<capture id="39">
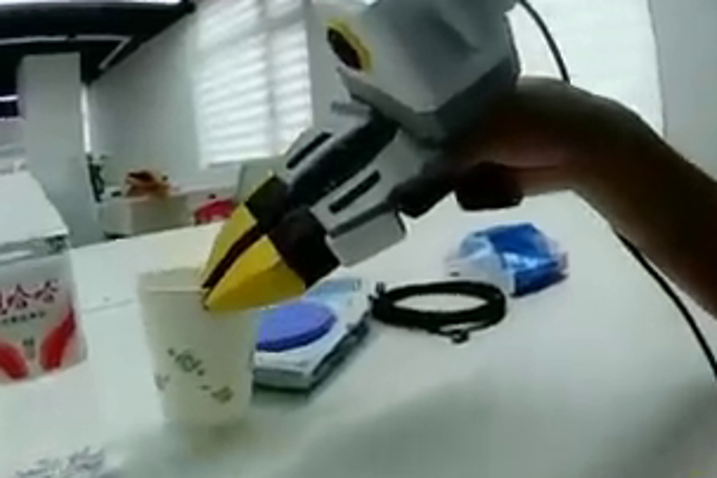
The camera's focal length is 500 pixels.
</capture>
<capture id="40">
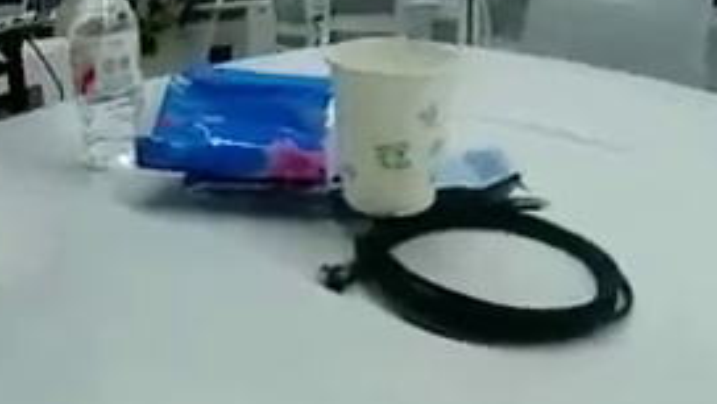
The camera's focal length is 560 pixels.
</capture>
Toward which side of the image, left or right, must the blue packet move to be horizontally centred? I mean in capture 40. right
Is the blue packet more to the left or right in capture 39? right
